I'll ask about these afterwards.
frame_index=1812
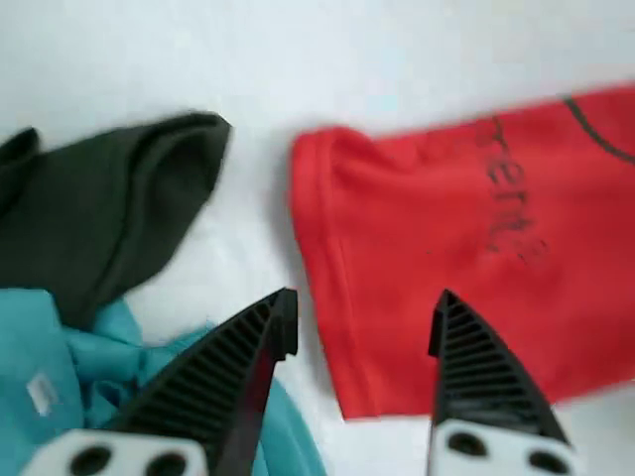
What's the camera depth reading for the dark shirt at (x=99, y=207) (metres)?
0.190
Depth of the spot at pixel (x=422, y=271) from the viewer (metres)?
0.208
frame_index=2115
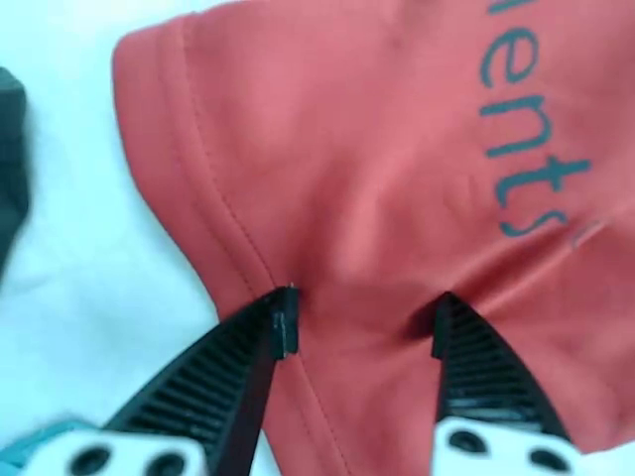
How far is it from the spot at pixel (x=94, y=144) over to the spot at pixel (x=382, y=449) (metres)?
0.122
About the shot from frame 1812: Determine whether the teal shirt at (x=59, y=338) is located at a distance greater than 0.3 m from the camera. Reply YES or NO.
NO
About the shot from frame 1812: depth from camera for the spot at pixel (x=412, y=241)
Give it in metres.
0.204
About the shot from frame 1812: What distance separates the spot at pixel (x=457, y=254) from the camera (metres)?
0.206
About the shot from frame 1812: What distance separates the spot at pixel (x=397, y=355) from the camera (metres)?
0.217
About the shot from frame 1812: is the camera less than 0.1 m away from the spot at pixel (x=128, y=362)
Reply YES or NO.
NO
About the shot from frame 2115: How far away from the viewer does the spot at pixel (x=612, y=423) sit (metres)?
0.138
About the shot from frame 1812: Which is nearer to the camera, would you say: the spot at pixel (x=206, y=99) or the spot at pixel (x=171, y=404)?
spot at pixel (x=171, y=404)
